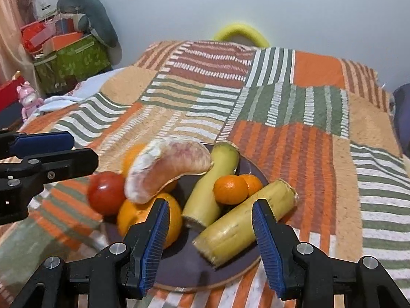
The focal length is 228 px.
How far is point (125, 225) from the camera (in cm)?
19.6
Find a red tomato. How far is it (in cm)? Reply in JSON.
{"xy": [105, 191], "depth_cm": 21.2}
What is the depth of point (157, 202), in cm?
11.3
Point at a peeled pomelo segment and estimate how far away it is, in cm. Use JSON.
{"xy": [168, 170], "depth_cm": 22.1}
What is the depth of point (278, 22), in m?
1.063
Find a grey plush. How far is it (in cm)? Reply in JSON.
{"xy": [96, 15], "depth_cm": 121.0}
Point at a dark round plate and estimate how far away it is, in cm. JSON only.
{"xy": [178, 274], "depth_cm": 19.3}
